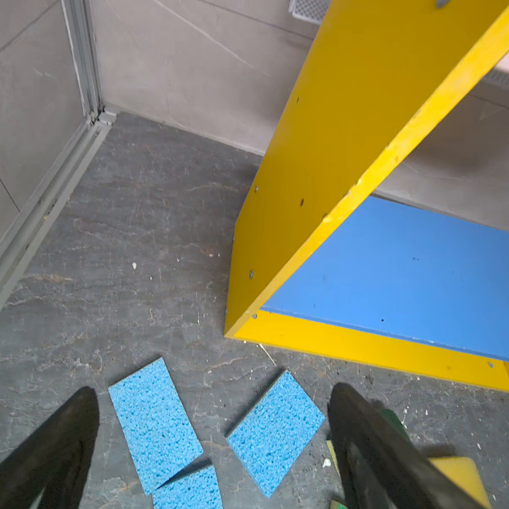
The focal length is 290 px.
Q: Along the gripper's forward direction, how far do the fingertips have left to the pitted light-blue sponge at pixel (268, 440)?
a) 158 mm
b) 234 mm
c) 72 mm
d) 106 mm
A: a
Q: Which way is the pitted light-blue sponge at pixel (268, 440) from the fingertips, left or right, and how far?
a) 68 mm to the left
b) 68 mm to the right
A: b
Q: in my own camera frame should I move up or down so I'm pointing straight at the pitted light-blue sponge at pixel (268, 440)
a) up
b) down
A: b
